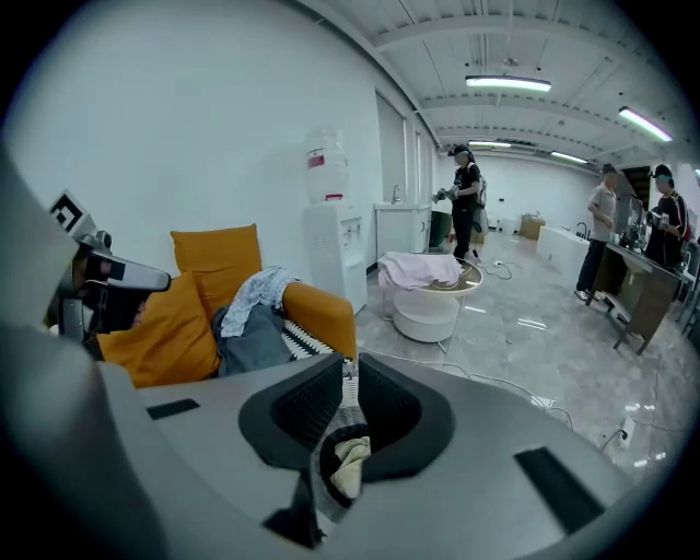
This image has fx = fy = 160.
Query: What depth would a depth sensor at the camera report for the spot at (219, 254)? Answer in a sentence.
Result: The distance from the camera to the spot at (219, 254) is 1.9 feet.
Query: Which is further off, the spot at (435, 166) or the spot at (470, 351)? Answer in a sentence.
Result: From the camera's viewpoint, the farther of the spot at (435, 166) and the spot at (470, 351) is the spot at (435, 166).
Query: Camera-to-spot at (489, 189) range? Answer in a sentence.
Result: The depth of the spot at (489, 189) is 12.1 feet.
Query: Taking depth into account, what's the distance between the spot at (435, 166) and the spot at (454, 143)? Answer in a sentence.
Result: A string stretched from the spot at (435, 166) to the spot at (454, 143) would measure 3.3 feet.
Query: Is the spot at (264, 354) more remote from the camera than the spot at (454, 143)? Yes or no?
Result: No.
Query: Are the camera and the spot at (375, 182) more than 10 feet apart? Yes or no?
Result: No.
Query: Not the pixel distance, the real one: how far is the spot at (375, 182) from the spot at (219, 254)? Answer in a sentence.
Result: The 3D distance between the spot at (375, 182) and the spot at (219, 254) comes to 5.6 feet.
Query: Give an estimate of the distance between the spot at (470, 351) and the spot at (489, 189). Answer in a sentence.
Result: The actual distance between the spot at (470, 351) and the spot at (489, 189) is close to 17.4 feet.
